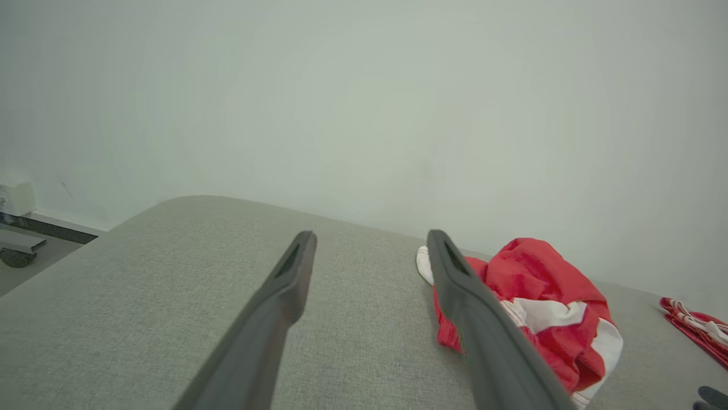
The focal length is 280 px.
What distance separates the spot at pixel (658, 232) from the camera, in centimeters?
Depth: 70cm.
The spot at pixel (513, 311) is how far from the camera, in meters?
Estimated at 0.21m.
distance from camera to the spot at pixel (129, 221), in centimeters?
The depth is 37cm.
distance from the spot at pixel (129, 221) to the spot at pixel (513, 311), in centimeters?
That's roughly 46cm.
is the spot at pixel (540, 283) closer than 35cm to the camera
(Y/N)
Y.
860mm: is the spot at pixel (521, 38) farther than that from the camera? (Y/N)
N.
